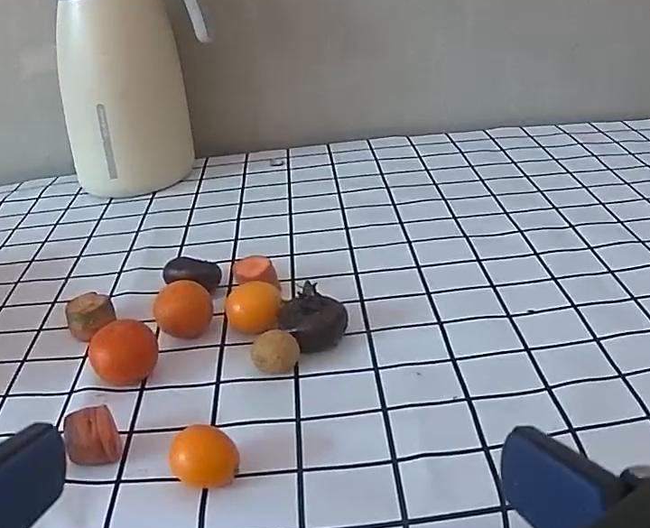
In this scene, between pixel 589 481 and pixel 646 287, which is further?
pixel 646 287

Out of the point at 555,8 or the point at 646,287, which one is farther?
the point at 555,8

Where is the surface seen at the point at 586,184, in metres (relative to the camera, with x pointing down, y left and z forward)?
(-0.077, -0.252, 0.613)

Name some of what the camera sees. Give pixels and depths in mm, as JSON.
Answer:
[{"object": "dark fruit", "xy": [316, 321], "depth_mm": 405}, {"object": "brown chunk", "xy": [93, 435], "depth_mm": 319}, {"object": "cream thermos jug", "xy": [123, 78], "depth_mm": 621}]

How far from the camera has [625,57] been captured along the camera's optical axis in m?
0.76

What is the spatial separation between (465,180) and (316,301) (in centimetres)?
29.0

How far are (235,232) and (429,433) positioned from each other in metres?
0.30

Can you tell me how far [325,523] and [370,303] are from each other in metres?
0.19

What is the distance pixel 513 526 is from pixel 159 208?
1.536 ft

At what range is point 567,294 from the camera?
442 millimetres

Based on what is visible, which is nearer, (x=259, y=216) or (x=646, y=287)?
(x=646, y=287)

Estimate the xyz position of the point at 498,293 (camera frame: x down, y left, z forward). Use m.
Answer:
(0.020, -0.120, 0.454)

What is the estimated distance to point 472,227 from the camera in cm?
55.1

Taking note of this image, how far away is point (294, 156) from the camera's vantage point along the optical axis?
73.9 cm

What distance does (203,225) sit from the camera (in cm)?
59.7

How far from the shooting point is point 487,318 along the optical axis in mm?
428

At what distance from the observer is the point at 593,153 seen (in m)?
0.69

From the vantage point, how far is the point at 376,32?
733mm
